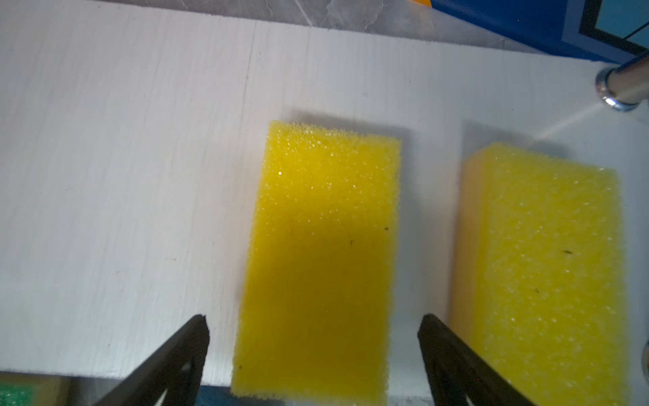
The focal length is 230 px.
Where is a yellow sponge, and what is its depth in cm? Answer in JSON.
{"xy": [316, 302], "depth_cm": 10.1}
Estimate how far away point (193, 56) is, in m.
0.142
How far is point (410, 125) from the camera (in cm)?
14.1
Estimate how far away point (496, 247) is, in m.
0.107
